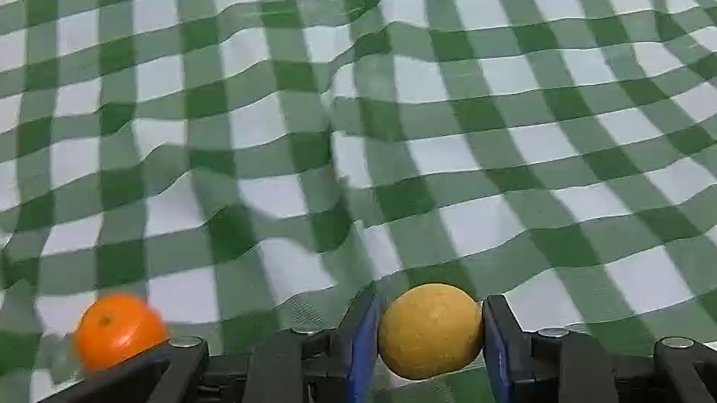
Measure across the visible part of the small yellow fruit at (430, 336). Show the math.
Real span ≈ 2.2 cm
Opposite edges: (419, 285), (439, 373)
Span in the image = √((439 − 419)² + (373 − 285)²) = 90 px
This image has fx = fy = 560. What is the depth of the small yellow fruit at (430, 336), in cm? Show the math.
Depth = focal length × real span ÷ span in the image = 560 × 2.2 ÷ 90 = 13.7 cm
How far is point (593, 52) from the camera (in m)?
0.37
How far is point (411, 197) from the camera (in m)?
0.28
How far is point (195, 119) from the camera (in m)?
0.32
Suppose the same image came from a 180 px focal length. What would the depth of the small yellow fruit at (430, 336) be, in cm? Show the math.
Depth = focal length × real span ÷ span in the image = 180 × 2.2 ÷ 90 = 4.4 cm
